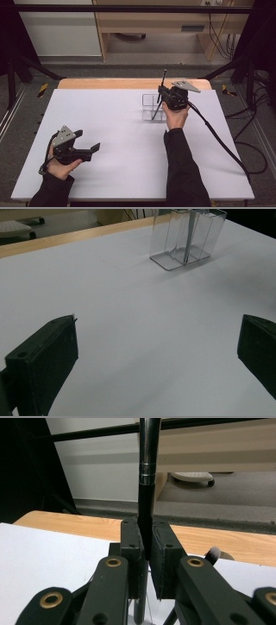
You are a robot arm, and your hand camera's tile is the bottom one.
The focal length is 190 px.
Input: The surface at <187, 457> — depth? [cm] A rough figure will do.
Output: 129 cm or so.
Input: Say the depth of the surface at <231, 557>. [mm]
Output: 324 mm, roughly.
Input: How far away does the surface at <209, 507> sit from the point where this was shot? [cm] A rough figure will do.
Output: Estimated at 150 cm.
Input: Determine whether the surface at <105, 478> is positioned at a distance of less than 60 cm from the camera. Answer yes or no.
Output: No
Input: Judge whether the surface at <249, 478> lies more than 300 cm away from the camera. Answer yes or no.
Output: No
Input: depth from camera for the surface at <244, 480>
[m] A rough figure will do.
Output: The surface at <244, 480> sits about 1.77 m away.
